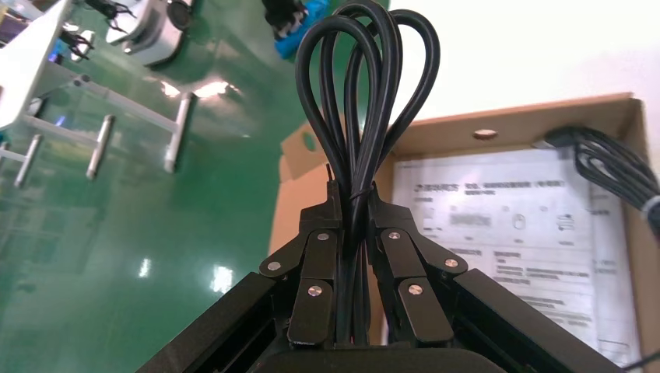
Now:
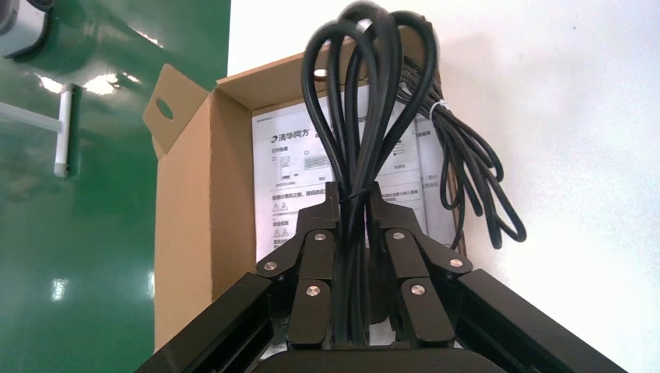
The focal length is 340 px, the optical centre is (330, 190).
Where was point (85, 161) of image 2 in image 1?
[188, 160]
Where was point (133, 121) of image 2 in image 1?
[232, 130]
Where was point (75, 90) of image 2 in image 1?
[193, 98]
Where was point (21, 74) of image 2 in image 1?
[152, 80]
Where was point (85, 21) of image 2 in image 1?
[209, 39]
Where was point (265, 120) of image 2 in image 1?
[409, 167]
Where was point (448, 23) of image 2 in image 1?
[643, 96]
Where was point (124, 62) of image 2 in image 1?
[235, 77]
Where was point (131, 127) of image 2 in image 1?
[230, 135]
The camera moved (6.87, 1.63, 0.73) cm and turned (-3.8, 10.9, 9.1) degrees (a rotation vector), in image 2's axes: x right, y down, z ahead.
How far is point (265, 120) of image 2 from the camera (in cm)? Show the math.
In image 1: (409, 167)
Lens distortion: small
With the camera's turn undone = (409, 167) rotated by (3.8, -10.9, -9.1) degrees = (337, 138)
Disparity in x = 337 − 265 = 72 px
Pixels from centre = 337 − 330 = 7 px
Depth = (focal length × move right − pixels from centre × move ahead) ÷ disparity = (340 × 6.87 − 7 × 0.73) ÷ 72 = (2335.8 − 5.11) ÷ 72 = 2330.69 ÷ 72 = 32.4 cm
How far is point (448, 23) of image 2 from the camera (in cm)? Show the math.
In image 1: (643, 96)
Lens distortion: small
With the camera's turn undone = (643, 96) rotated by (3.8, -10.9, -9.1) degrees = (529, 47)
Disparity in x = 529 − 448 = 81 px
Pixels from centre = 529 − 330 = 199 px
Depth = (focal length × move right − pixels from centre × move ahead) ÷ disparity = (340 × 6.87 − 199 × 0.73) ÷ 81 = (2335.8 − 145.27) ÷ 81 = 2190.53 ÷ 81 = 27.0 cm
